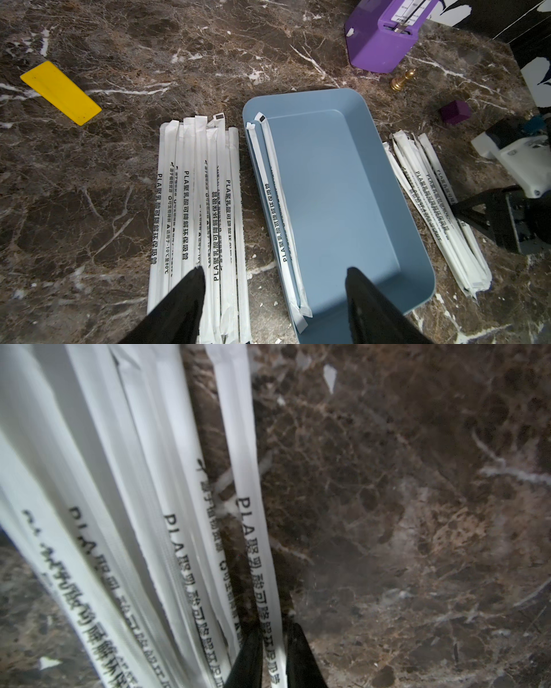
[request] How big is the gap between the gripper tips and the straws near (191, 208)?
[reply] 155 millimetres away.
